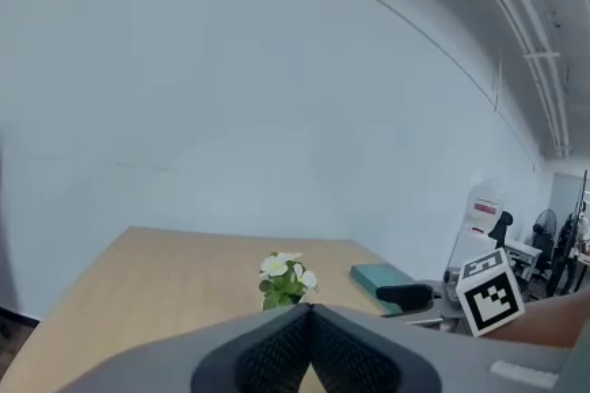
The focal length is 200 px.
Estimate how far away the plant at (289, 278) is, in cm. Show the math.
Actual size ≈ 9.7 cm
Opposite edges: (260, 282), (313, 275)
Size in the image = √((313 - 260)² + (282 - 275)²) = 53 px
Distance = focal length × actual size / size in the image = 200 × 9.7 / 53 = 36.6 cm
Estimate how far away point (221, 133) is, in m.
0.718
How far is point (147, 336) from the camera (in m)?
0.253
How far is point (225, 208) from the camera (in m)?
0.790
